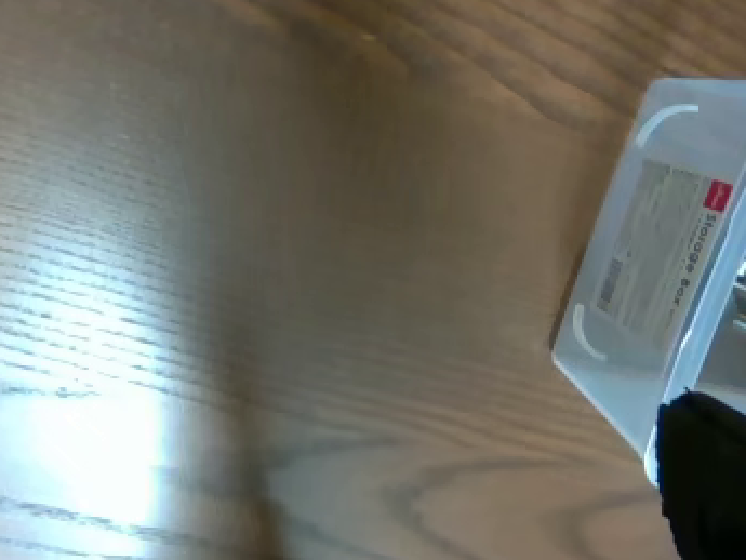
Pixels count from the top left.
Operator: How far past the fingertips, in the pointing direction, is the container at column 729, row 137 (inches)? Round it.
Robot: 8
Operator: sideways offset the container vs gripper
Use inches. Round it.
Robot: right: 7
